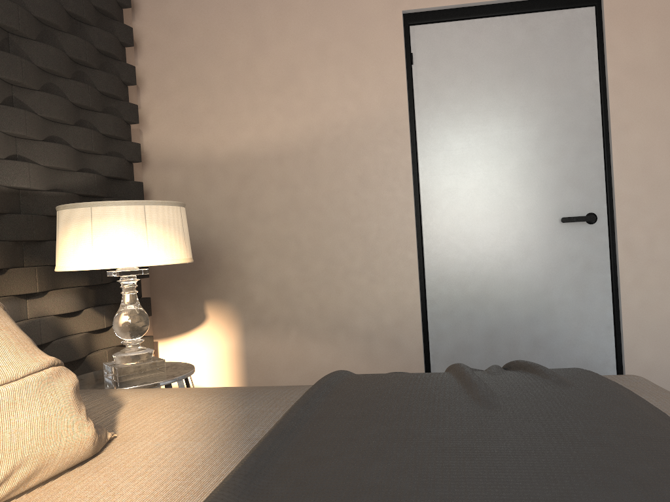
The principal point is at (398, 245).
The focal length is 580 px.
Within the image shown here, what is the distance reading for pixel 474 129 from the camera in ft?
9.78

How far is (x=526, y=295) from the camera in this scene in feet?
9.72

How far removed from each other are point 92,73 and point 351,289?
5.23 ft

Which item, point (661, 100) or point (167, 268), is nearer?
point (661, 100)

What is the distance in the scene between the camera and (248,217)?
3.08 m

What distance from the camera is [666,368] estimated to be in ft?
9.30

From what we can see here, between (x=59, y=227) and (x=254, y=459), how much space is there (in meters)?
1.63

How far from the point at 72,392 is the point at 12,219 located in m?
1.67

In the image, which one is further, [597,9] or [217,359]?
[217,359]

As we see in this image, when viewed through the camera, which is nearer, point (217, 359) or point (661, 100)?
point (661, 100)

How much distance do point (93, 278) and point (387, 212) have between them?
1397mm

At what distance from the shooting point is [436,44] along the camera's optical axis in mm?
2998

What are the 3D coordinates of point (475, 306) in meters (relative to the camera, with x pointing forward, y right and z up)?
(3.00, 0.40, -0.32)

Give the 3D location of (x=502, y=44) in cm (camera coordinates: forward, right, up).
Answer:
(296, 54, 103)

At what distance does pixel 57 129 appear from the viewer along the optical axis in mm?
2410

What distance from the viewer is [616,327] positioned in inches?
114

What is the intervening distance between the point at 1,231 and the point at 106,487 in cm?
173

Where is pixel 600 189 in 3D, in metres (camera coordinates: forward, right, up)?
(2.91, 1.02, 0.28)

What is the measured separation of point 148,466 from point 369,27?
8.59 ft

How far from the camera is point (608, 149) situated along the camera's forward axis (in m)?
2.89

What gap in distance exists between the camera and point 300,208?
9.99 ft
